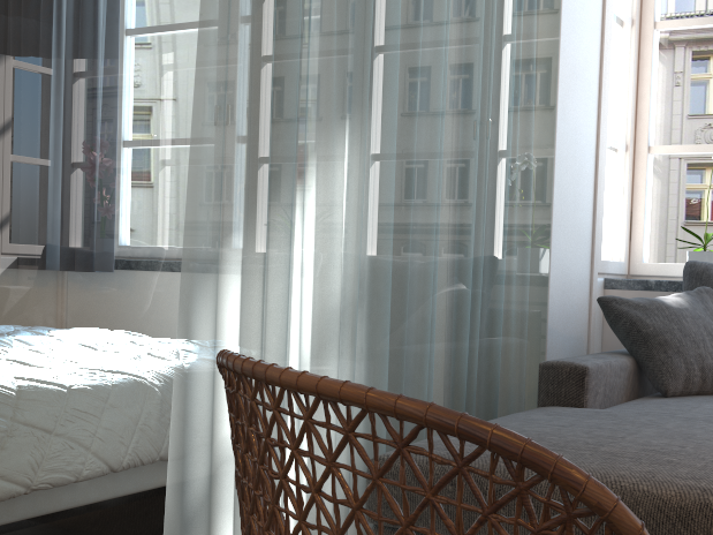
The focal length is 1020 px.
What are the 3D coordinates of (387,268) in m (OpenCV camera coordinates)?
(0.08, 0.00, 2.60)

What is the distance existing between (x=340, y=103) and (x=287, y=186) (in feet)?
0.95

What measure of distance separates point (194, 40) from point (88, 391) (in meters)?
0.69

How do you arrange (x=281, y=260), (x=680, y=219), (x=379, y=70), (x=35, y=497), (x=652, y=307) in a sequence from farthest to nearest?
1. (x=680, y=219)
2. (x=652, y=307)
3. (x=379, y=70)
4. (x=281, y=260)
5. (x=35, y=497)

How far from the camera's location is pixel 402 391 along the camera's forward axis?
106 inches

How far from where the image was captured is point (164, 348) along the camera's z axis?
190 cm

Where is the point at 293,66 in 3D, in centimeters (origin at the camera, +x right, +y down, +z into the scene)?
(-14, -43, 223)

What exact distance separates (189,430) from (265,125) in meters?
0.65

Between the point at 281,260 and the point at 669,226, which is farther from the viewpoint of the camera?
the point at 669,226

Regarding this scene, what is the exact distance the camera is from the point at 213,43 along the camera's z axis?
2.00 meters

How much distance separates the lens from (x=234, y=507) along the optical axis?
2086 mm

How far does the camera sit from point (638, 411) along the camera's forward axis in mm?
2781

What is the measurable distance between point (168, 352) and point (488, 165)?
1.50 meters

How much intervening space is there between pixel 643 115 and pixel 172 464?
3.10m

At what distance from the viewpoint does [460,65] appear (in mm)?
2923

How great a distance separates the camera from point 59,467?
169 cm

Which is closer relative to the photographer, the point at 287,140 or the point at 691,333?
the point at 287,140

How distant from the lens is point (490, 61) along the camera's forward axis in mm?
3099

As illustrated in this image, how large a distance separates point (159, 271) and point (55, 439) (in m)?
0.37

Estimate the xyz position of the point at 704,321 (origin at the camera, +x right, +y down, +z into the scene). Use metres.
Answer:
(1.16, 0.18, 3.36)

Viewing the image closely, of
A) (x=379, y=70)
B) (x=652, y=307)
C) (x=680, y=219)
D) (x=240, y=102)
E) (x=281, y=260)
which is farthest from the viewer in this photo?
(x=680, y=219)

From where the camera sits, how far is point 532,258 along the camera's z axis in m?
3.45

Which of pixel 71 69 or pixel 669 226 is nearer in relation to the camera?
pixel 71 69
